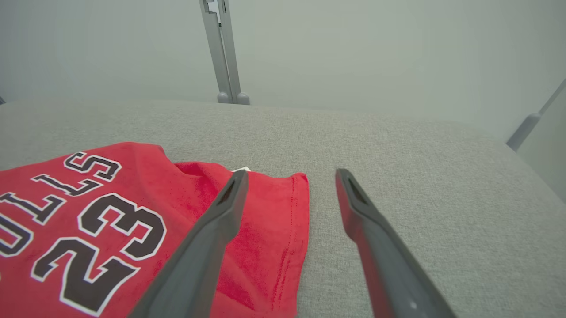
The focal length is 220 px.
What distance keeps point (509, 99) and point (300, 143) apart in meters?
0.729

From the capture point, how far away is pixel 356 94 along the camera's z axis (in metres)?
0.662

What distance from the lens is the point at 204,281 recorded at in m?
0.061

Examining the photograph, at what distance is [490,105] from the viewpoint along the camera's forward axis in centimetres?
63.1

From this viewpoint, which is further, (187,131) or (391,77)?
(391,77)

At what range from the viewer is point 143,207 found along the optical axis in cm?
20.8

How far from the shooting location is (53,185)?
20.5 cm

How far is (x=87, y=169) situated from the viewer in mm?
224

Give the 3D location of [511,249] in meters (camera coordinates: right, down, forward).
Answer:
(0.215, 0.085, 0.193)

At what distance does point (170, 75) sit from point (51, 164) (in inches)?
21.89

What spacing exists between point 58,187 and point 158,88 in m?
0.626

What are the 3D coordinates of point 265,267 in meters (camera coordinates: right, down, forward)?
(-0.013, 0.085, 0.168)

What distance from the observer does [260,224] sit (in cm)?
18.8

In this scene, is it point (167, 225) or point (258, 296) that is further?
point (167, 225)

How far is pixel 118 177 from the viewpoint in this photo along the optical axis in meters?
0.220

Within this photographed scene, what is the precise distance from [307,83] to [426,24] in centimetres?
32.7

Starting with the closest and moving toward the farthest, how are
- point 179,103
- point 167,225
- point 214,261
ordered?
point 214,261 → point 167,225 → point 179,103

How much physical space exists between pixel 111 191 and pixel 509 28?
0.857 metres

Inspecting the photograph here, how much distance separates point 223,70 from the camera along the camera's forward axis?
2.201ft

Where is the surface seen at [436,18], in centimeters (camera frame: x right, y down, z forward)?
(37.2, -34.1, 50.9)

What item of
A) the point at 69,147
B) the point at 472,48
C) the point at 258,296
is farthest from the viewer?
the point at 472,48

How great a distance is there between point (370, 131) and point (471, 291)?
0.224m

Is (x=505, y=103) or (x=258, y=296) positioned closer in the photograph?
(x=258, y=296)
